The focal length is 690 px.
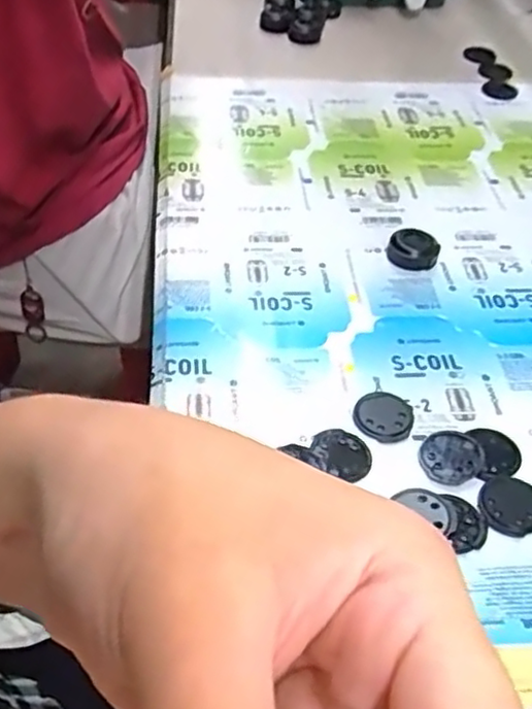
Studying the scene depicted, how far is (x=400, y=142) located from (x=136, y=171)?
1.004 ft

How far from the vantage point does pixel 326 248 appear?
1.452 ft

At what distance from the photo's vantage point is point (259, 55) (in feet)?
2.090

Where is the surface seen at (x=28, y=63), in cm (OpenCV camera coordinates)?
(-20.2, -24.7, 59.1)

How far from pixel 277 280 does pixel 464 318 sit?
11.1cm

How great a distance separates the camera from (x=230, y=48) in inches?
25.23

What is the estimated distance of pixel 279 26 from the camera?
26.24 inches

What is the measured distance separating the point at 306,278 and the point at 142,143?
0.392m

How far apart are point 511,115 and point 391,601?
1.839 feet

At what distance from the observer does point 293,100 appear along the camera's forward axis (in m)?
0.574

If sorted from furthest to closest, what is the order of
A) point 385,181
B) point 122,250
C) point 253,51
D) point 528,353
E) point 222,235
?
1. point 122,250
2. point 253,51
3. point 385,181
4. point 222,235
5. point 528,353

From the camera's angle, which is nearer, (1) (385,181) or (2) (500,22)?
(1) (385,181)

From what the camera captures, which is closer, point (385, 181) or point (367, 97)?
point (385, 181)

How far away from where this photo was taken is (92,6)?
0.667 metres

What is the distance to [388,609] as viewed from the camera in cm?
10.0

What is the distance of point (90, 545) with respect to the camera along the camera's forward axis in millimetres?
105

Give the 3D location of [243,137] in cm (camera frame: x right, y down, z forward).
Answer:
(-1.7, -16.5, 53.7)

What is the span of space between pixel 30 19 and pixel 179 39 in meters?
0.139

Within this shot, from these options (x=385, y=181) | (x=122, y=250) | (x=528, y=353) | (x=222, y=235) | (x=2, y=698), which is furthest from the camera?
(x=122, y=250)

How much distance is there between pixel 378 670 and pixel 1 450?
0.289ft

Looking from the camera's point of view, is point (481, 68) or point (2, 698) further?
point (481, 68)

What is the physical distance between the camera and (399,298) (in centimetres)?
41.7

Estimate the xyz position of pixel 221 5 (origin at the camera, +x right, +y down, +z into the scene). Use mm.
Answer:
(-45, -347, 705)
